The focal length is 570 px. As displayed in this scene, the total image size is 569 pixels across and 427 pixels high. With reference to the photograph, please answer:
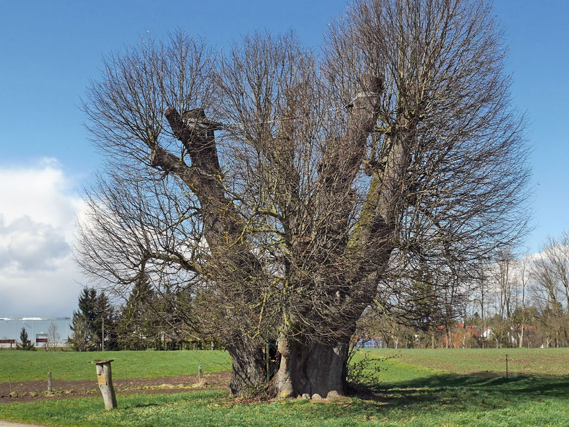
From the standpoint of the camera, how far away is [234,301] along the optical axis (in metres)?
14.4

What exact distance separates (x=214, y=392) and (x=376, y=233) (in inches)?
345

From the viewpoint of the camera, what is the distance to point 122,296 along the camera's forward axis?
55.2ft

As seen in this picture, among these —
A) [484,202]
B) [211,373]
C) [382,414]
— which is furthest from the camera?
[211,373]

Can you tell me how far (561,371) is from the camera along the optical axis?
29906mm

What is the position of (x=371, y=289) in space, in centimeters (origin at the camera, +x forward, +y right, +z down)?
(1433, 218, 189)

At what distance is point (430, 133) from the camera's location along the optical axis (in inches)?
628

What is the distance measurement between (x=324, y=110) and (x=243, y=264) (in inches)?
185

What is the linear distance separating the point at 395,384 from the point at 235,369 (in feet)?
34.8

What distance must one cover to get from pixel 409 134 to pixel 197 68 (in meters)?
6.96

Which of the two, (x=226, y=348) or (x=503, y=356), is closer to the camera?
(x=226, y=348)

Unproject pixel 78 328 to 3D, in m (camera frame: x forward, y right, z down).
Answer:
(58.35, -20.40, 11.35)

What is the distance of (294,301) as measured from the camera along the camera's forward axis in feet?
44.5

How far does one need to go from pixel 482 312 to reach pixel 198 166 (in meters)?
49.4

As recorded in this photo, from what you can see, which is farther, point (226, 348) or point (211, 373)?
point (211, 373)

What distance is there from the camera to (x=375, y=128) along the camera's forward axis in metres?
16.2

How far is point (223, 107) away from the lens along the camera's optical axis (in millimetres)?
17356

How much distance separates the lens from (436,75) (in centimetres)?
1615

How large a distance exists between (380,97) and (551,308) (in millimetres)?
48750

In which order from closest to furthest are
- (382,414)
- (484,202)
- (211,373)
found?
(382,414)
(484,202)
(211,373)

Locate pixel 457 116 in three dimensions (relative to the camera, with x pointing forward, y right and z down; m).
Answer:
(16.11, 4.94, -2.78)

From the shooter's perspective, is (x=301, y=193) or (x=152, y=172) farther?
(x=152, y=172)

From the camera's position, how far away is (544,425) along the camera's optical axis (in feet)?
38.7
